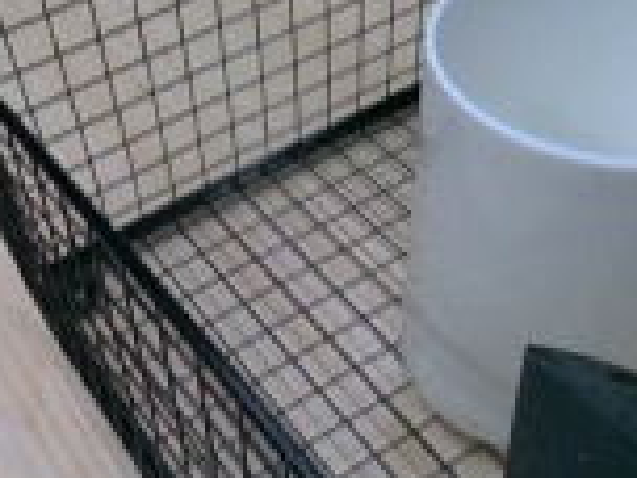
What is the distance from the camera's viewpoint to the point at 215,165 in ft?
1.091

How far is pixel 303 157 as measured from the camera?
0.338 metres

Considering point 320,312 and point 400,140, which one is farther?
point 400,140

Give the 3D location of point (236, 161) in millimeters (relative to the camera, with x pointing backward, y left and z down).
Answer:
(-335, 31, -28)

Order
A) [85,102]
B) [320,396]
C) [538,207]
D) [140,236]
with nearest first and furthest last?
[538,207]
[320,396]
[140,236]
[85,102]

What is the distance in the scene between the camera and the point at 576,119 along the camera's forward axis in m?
0.244

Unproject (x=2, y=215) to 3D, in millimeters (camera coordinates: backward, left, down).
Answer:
(-267, 96, -8)

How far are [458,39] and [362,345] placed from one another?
101 millimetres

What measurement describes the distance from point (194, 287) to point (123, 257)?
130mm

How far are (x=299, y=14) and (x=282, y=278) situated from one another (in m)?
0.151

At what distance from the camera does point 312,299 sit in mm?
293

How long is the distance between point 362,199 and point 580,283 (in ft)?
0.458

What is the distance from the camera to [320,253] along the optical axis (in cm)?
30.7

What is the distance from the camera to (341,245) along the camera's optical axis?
30.6cm

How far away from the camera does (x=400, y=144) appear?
1.124 feet

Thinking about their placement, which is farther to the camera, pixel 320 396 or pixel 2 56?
pixel 2 56

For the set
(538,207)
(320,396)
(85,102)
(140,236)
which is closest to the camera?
(538,207)

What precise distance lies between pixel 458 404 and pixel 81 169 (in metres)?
0.172

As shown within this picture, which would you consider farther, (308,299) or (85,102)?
(85,102)

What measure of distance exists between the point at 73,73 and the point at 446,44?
21.6 cm

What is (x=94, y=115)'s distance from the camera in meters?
0.360

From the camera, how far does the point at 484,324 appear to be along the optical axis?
0.695ft

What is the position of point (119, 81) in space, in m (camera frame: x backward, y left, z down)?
(-0.374, 0.082, -0.065)
